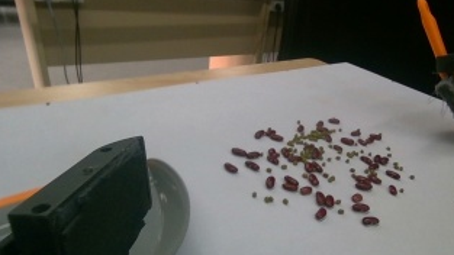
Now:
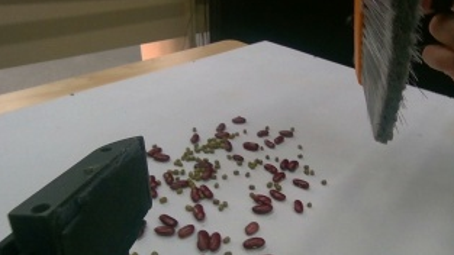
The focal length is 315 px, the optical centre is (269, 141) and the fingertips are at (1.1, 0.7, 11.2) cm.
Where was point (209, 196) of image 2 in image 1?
[320, 170]
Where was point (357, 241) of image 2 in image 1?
[445, 223]
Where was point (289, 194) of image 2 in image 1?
[384, 180]
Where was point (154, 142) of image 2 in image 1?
[268, 126]
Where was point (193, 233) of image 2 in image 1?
[311, 193]
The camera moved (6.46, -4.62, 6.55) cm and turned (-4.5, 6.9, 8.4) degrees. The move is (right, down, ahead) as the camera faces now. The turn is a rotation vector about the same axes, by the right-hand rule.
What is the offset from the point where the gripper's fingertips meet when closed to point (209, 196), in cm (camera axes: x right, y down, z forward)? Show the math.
In image 1: (320, 170)
Lens distortion: small
Without the rotation = (320, 170) rotated by (4.5, -6.9, -8.4) degrees = (283, 140)
Shift in x = 283 - 209 = 74 px
Pixels from centre = 283 - 269 = 14 px
Depth = (focal length * move right - pixels from centre * move ahead) / shift = (315 * 6.46 - 14 * 6.55) / 74 = (2034.9 - 91.7) / 74 = 1943.2 / 74 = 26.3 cm
Right of the camera = (x - centre x) * depth / focal length = (209 - 269) * 26.3 / 315 = -5.0 cm
Down from the camera = (y - centre y) * depth / focal length = (196 - 141) * 26.3 / 315 = 4.6 cm
From the fingertips = (right, down, depth) - fingertips = (-5.0, 4.6, 26.3) - (1.1, 0.7, 11.2) = (-6.1, 3.9, 15.1) cm
Between the fingers? no
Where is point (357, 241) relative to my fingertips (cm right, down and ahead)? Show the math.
In image 1: (445, 223)
Lens distortion: small
Without the rotation = (445, 223) rotated by (4.5, -6.9, -8.4) degrees = (404, 171)
Shift in y = 171 - 241 = -70 px
Pixels from centre = 171 - 141 = 30 px
Depth = (focal length * move down - pixels from centre * move ahead) / shift = (315 * (-4.62) - 30 * 6.55) / (-70) = (-1455.3 - 196.5) / (-70) = -1651.8 / (-70) = 23.6 cm
Right of the camera = (x - centre x) * depth / focal length = (357 - 269) * 23.6 / 315 = 6.6 cm
Down from the camera = (y - centre y) * depth / focal length = (241 - 141) * 23.6 / 315 = 7.5 cm
From the fingertips = (right, down, depth) - fingertips = (6.6, 7.5, 23.6) - (1.1, 0.7, 11.2) = (5.5, 6.8, 12.4) cm
Between the fingers? no
